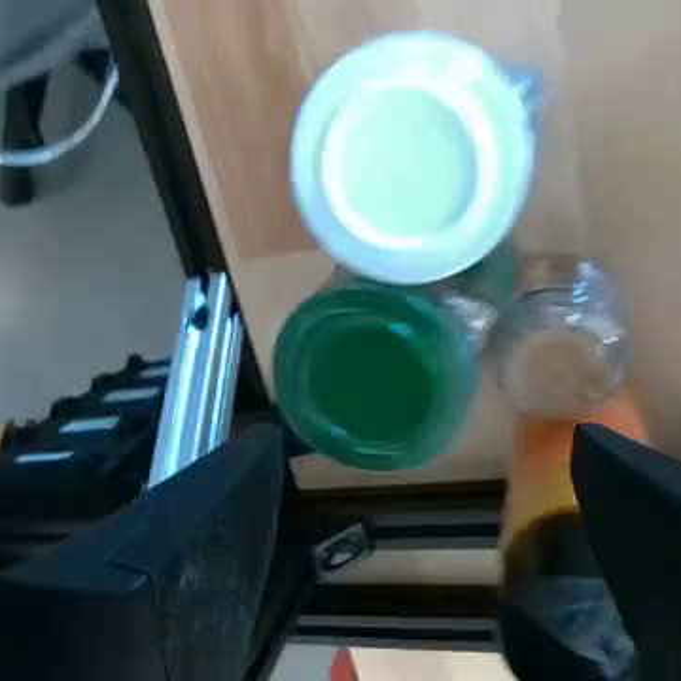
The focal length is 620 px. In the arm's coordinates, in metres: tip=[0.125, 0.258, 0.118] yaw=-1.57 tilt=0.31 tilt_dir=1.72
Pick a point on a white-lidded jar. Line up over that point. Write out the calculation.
White-lidded jar: pixel (413, 125)
Where the gripper would land: (459, 392)
Gap right in the picture ≈ -0.012 m
Gap up in the picture ≈ 0.053 m
Picture right, in the arm's axes = (cos(yaw), sin(yaw)) = (cos(-1.57), sin(-1.57)) = (0.001, -1.000)
Picture up, in the arm's axes = (-sin(yaw), cos(yaw)) = (1.000, 0.001)
Move = gap right × picture right + gap up × picture up = -0.012 × (0.001, -1.000) + 0.053 × (1.000, 0.001) = (0.053, 0.012) m
Target = tip + move = (0.125, 0.258) + (0.053, 0.012) = (0.178, 0.270) m
Distance to move = √(0.053² + 0.012²) = 0.054 m
Already lined up (within 0.02 m)? 0.054 ≥ 0.02, so no
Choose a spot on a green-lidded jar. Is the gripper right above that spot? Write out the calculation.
Green-lidded jar: pixel (375, 366)
Where the gripper would land: (459, 392)
Gap right in the picture ≈ -0.018 m
Gap up in the picture ≈ 0.004 m
Picture right, in the arm's axes = (cos(yaw), sin(yaw)) = (cos(-1.57), sin(-1.57)) = (0.001, -1.000)
Picture up, in the arm's axes = (-sin(yaw), cos(yaw)) = (1.000, 0.001)
Move = gap right × picture right + gap up × picture up = -0.018 × (0.001, -1.000) + 0.004 × (1.000, 0.001) = (0.004, 0.018) m
Target = tip + move = (0.125, 0.258) + (0.004, 0.018) = (0.129, 0.276) m
Distance to move = √(0.004² + 0.018²) = 0.018 m
Lined up (within 0.02 m)? 0.018 < 0.02, so yes
